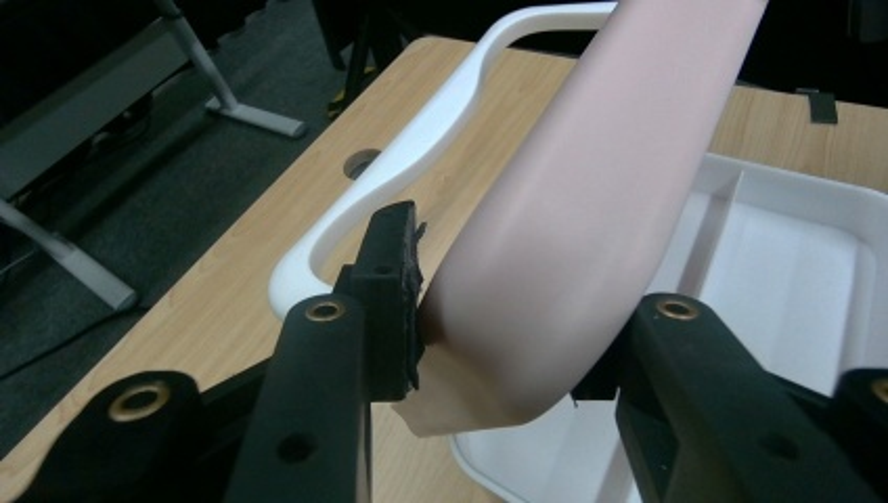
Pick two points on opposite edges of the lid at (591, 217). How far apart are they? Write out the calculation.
Actual span ≈ 3.2 cm
Edges: (508, 162), (658, 262)
Apparent span = √((658 − 508)² + (262 − 162)²) = 180 px
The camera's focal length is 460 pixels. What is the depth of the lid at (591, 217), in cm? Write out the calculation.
Distance = focal length × actual span ÷ apparent span = 460 × 3.2 ÷ 180 = 8.2 cm
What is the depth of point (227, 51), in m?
2.096
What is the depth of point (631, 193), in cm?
8.0
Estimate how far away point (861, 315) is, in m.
0.217
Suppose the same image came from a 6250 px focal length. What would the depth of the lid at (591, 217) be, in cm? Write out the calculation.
Distance = focal length × actual span ÷ apparent span = 6250 × 3.2 ÷ 180 = 111.1 cm
